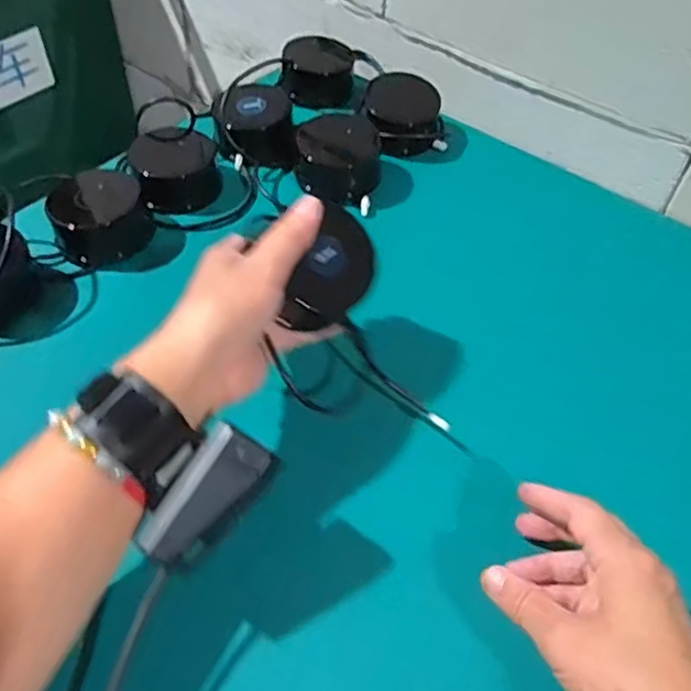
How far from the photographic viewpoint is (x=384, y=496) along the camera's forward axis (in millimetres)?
399

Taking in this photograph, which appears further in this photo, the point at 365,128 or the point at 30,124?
the point at 30,124

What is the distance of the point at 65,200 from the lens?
0.495 metres

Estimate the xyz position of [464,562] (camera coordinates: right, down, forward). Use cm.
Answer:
(6.5, 11.9, 37.1)

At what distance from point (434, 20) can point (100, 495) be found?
513 millimetres

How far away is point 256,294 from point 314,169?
253 mm

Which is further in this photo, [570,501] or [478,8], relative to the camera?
[478,8]

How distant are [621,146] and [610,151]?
11 mm

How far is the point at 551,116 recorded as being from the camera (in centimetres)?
59.9

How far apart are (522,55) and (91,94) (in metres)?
0.863

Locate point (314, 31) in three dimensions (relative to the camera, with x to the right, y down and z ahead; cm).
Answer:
(-3.2, -32.5, 70.5)

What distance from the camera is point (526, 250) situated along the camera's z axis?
1.900 feet

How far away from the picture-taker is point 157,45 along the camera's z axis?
895 mm

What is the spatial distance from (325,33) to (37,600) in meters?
0.605

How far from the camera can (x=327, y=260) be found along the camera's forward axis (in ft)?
1.285

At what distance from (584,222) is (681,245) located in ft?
0.264

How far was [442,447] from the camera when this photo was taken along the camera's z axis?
0.420m

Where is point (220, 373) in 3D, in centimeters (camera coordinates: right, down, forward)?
(-6.3, 1.4, 34.1)

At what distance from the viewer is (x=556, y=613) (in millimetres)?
304

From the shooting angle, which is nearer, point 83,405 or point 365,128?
point 83,405

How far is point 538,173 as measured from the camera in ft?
2.054

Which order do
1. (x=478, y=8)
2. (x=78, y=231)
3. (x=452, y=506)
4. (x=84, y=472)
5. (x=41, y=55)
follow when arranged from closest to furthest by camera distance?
(x=84, y=472), (x=452, y=506), (x=78, y=231), (x=478, y=8), (x=41, y=55)

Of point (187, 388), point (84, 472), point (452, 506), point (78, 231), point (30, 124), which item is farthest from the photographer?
point (30, 124)
